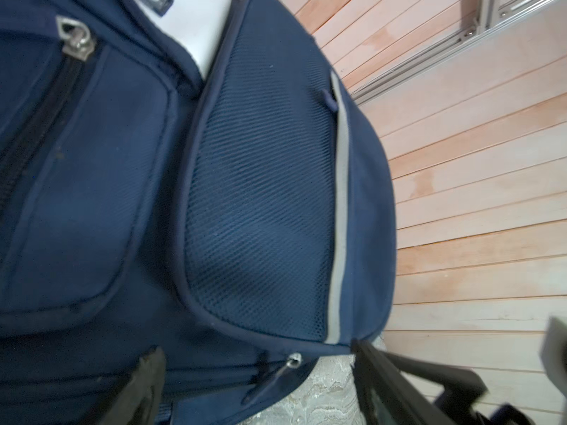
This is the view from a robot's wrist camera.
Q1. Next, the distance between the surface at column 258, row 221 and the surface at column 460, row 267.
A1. They're about 27.5 inches apart.

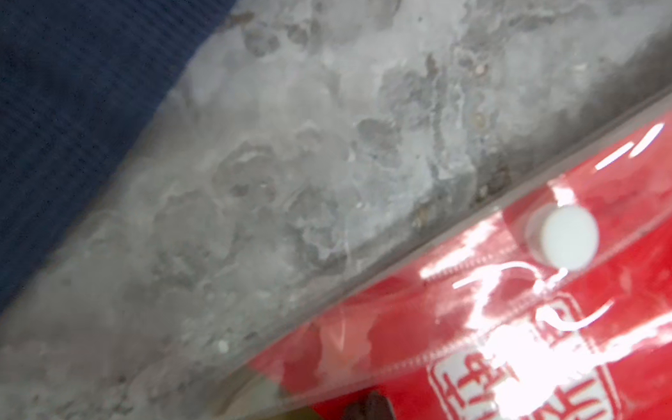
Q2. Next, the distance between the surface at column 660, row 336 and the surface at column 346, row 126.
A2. They're about 3.3 inches apart.

